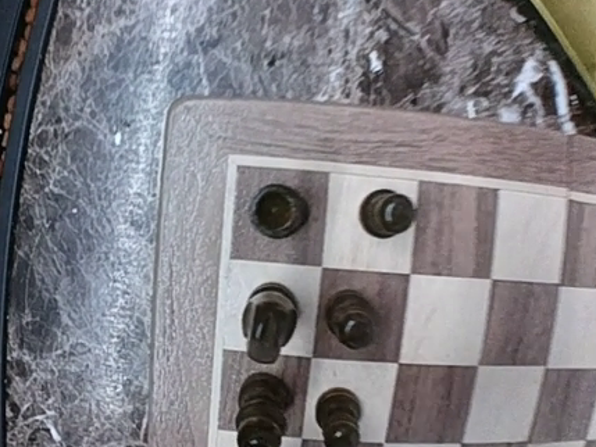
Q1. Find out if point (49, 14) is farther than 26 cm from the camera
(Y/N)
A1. N

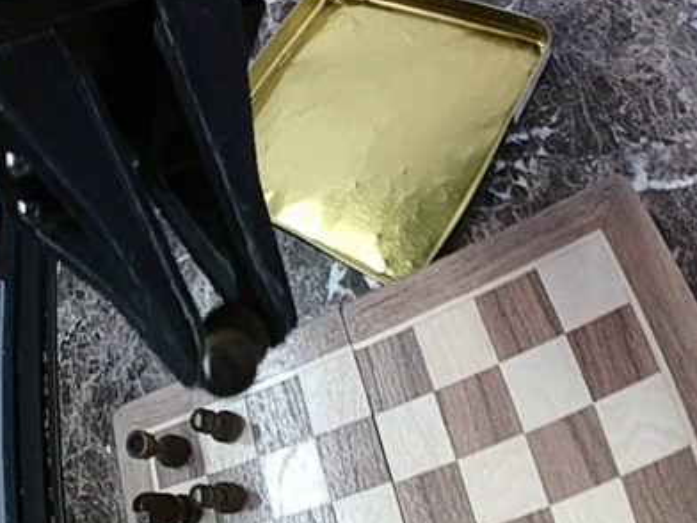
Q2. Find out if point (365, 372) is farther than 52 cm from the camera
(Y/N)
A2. N

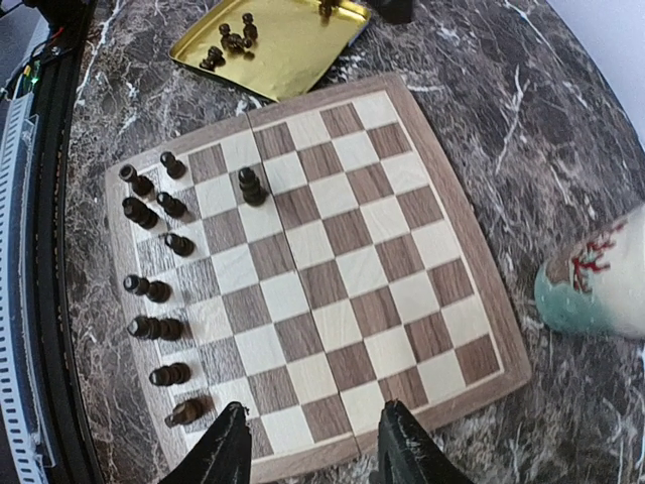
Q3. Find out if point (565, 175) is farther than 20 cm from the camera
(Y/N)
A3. Y

